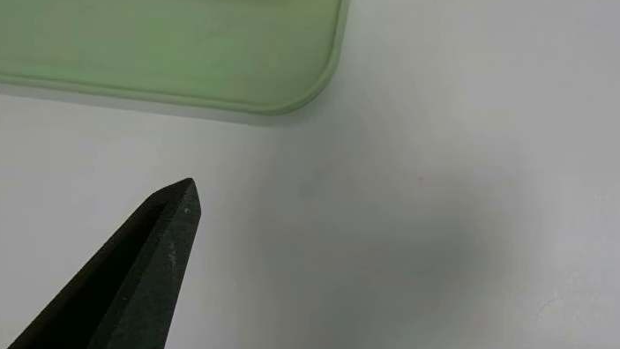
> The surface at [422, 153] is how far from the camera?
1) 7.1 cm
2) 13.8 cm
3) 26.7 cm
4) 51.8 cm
3
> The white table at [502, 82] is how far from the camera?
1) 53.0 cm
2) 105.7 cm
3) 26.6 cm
3
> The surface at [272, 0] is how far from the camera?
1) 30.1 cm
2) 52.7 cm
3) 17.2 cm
1
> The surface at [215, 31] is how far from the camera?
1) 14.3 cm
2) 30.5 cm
2
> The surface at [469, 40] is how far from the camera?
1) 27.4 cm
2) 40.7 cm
1
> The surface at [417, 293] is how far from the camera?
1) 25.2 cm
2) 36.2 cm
1
